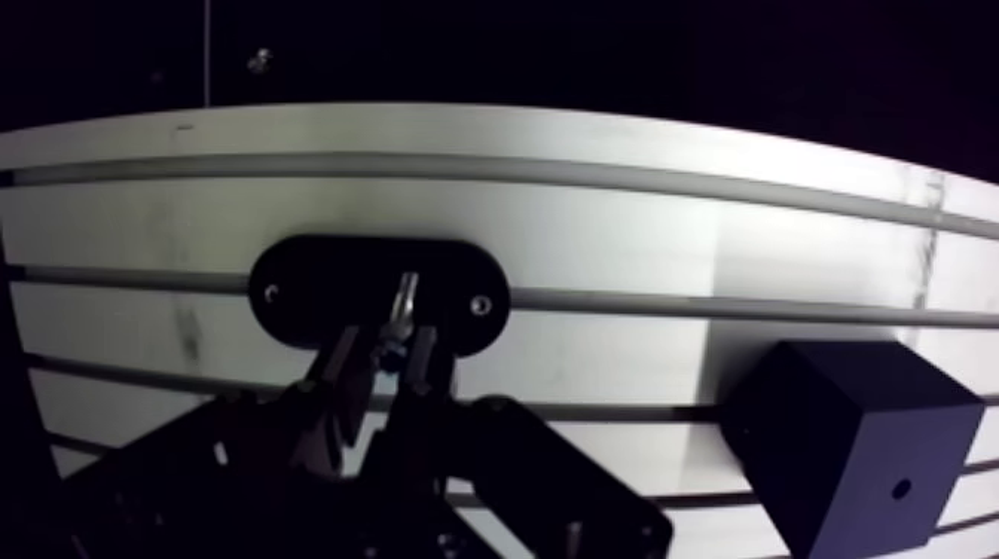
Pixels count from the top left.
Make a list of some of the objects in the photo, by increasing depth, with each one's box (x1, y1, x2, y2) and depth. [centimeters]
black box: [721, 340, 984, 559], 16.7 cm
black oval plate: [248, 235, 510, 357], 21.0 cm

